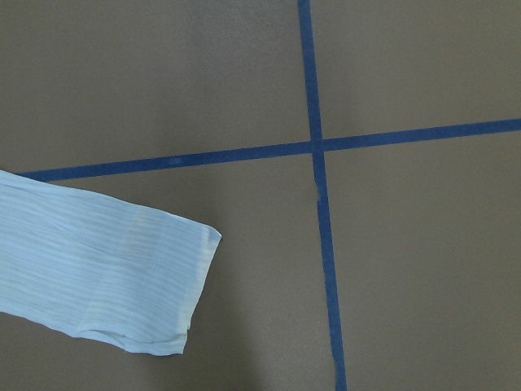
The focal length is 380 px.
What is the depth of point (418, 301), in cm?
32.3
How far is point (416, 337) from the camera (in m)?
0.324
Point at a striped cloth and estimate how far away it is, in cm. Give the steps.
Position in the image: (98, 266)
Opposite edges: (73, 336), (112, 198)
Apparent span = √((112 - 73)² + (336 - 198)²) = 143 px
True span ≈ 12.4 cm
Distance = focal length · true span / apparent span = 380 · 12.4 / 143 = 33.0 cm
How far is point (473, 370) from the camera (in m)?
0.325
